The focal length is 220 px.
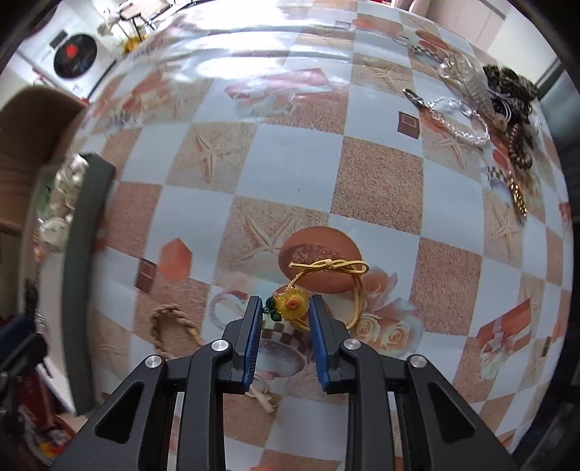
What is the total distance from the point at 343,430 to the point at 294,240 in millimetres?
147

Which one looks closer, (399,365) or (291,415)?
(399,365)

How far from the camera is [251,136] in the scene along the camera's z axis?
0.16 metres

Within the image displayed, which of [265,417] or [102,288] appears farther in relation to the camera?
[102,288]

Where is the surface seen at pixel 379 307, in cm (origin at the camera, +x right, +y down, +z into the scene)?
(6.2, 3.9, 13.1)

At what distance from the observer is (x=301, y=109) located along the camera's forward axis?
0.508 ft

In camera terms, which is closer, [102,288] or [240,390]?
[240,390]

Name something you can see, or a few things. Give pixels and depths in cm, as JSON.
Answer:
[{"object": "sunflower charm", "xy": [294, 303], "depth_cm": 12.1}]

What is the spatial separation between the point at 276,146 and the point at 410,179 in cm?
10.2

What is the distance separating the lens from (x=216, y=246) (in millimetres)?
148

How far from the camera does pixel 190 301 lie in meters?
0.14

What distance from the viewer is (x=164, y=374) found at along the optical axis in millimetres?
61

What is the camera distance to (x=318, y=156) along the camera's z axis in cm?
14.8

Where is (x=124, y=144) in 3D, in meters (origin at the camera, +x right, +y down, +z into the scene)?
(-0.172, -0.112, 0.176)

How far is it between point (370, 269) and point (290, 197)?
0.231ft

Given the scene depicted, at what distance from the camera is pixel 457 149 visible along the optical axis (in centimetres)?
13.6

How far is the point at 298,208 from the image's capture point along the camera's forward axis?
0.474ft

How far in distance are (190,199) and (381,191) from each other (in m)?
0.14
